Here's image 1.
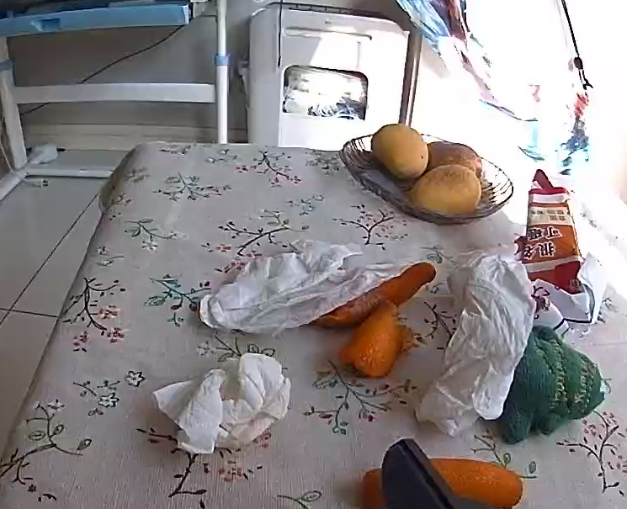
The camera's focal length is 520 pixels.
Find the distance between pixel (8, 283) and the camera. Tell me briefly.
Looks like 0.910 meters.
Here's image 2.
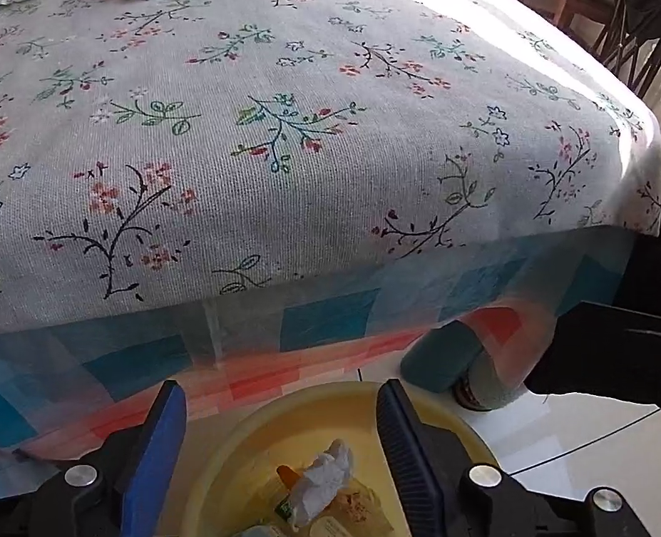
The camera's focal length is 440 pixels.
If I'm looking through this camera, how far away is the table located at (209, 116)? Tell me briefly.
Approximately 0.154 meters.
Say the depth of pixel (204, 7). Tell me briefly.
Maybe 0.223 meters.
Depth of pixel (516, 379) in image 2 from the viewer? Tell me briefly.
Around 0.391 meters.
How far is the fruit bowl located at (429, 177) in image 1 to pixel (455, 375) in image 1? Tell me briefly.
Just about 0.200 meters.
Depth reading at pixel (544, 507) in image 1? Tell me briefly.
About 0.191 meters from the camera.
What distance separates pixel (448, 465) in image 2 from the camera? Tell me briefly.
About 0.080 meters.
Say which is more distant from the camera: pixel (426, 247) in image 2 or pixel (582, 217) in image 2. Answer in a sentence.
Pixel (582, 217) in image 2 is farther.
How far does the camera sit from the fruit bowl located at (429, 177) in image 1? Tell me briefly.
Around 0.388 meters.
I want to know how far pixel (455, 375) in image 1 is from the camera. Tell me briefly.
0.224 meters from the camera.
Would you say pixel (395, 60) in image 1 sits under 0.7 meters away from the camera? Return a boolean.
false
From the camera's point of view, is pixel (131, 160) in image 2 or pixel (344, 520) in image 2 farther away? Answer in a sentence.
The farther one is pixel (344, 520) in image 2.
